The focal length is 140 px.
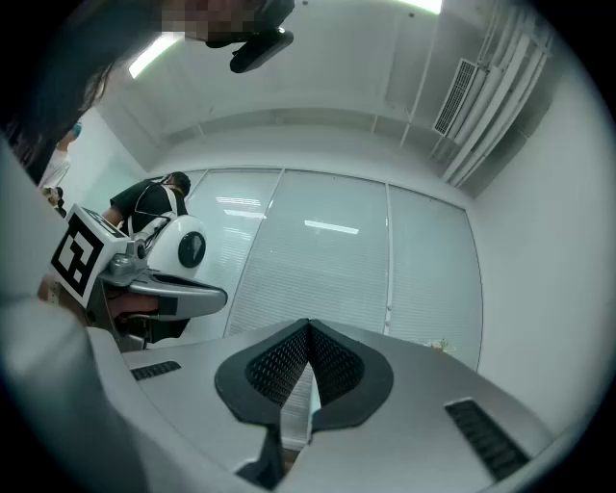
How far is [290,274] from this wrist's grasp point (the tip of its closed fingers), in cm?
91.6

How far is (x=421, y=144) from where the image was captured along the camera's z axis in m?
1.583

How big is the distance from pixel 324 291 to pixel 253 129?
100.27 inches

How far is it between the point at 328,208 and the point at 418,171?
4.338 ft

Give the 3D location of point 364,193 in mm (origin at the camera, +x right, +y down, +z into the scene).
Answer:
(528, -495, 1285)

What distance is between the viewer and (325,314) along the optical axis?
89.2 cm

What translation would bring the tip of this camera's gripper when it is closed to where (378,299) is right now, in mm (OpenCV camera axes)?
(489, 323, 802)

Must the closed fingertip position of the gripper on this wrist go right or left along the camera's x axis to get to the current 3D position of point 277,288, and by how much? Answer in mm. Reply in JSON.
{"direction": "left", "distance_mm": 205}

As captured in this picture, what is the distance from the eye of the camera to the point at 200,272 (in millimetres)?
1015

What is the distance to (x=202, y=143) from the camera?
6.067ft

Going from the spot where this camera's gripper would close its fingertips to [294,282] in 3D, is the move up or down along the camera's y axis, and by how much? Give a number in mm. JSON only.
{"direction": "down", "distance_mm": 204}

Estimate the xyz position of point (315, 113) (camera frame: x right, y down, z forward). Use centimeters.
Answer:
(9.6, -191.8, 167.8)

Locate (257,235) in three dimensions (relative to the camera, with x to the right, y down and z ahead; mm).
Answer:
(-411, -79, 1131)

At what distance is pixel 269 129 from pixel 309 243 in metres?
1.996

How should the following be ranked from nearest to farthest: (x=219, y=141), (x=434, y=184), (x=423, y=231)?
(x=423, y=231) < (x=434, y=184) < (x=219, y=141)

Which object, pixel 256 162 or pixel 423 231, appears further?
pixel 256 162

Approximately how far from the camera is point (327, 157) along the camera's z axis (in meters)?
1.497

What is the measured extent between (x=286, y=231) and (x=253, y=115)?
212.8cm

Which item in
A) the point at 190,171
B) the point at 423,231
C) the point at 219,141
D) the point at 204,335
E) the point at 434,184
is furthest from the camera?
the point at 219,141

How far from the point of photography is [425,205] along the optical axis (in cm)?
122.0

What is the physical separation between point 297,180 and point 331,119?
1340 millimetres

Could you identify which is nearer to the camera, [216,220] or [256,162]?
[216,220]

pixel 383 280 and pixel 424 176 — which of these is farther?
pixel 424 176

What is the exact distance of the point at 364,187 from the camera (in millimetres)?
1316

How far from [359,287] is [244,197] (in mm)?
1269

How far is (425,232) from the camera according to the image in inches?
43.16

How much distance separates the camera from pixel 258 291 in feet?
3.143
